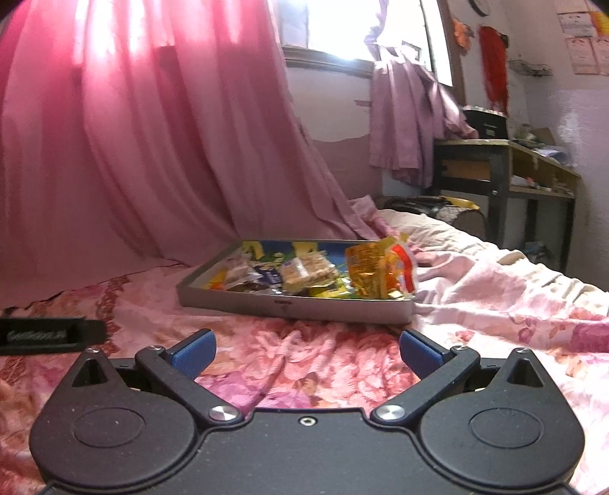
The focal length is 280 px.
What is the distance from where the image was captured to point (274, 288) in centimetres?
41.9

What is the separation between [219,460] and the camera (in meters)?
0.042

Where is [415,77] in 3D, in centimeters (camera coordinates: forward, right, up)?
(78.5, 37.3, 64.2)

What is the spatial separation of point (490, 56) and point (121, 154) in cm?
169.9

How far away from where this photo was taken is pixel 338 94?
802mm

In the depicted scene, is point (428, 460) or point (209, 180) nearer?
point (428, 460)

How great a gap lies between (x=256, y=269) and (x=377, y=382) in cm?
30.6

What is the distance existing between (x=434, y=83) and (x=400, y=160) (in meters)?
0.333

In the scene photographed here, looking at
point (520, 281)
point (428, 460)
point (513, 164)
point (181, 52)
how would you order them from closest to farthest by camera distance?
point (428, 460) → point (520, 281) → point (181, 52) → point (513, 164)

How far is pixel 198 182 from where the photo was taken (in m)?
0.662

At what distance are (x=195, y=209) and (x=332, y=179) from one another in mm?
357

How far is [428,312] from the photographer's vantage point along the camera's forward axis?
375 millimetres

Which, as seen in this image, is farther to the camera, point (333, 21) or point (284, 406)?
point (333, 21)

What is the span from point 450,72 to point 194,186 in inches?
46.90

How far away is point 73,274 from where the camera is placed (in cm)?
47.5

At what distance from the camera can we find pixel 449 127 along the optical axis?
2.609 ft

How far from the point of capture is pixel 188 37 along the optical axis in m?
0.496

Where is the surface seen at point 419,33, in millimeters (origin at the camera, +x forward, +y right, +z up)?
(920, 520, 1064)

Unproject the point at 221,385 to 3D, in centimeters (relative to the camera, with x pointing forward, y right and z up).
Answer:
(26.3, -8.8, -12.5)

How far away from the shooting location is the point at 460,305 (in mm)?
362

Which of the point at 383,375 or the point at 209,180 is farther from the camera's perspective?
the point at 209,180

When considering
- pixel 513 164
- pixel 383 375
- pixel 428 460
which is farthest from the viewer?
pixel 513 164

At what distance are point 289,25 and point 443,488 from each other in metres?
1.071
